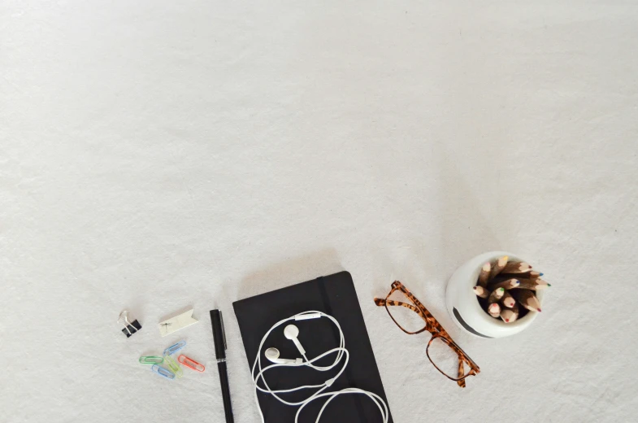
Next, the distance between the black pen seen at (222,360) and the pen clip seen at (223,330). Answer in mm. No need to be exact.
33 mm.

Is the separation between the spot at (124,232) and the camera under 1000 mm?
Yes.

Measure the tortoiseshell eyeglass frame seen at (431,329) to the black notebook seen at (314,345), straight line. Answer in mm. No need to be exact.
130 mm.

Find the distance between the white ceramic cup and the camera. Answer in mm. No need to be exact.
525 mm.

So how far away from us is the black pen in this picture? Answer in mm. No need to be exact.
576 mm.

